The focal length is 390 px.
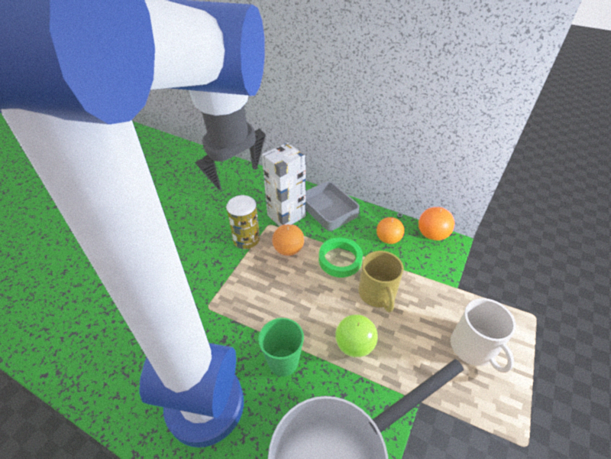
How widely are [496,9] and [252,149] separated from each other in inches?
22.76

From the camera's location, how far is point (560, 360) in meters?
1.442

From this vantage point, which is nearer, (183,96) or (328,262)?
(328,262)

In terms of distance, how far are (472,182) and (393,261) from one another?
1.312 feet

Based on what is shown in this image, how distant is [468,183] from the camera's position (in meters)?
1.064

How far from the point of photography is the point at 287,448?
0.642 meters

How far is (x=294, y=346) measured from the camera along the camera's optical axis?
29.15 inches

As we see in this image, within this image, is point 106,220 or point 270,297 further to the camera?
point 270,297

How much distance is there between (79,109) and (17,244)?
939mm

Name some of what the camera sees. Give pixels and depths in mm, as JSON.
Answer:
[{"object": "mug", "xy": [489, 326], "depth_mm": 771}, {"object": "tray", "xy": [331, 206], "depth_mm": 1052}, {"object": "cup", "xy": [282, 344], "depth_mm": 753}]

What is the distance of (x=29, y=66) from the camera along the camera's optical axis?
208 mm

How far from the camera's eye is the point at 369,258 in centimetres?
82.8

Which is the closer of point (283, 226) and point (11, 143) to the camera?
point (283, 226)

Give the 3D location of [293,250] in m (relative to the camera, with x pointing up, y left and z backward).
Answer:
(-0.048, 0.027, -0.897)

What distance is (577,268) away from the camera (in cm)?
174.4

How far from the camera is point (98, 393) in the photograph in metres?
0.708

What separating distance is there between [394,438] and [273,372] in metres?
0.237

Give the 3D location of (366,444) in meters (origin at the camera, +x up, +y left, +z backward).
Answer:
(-0.356, -0.101, -0.645)
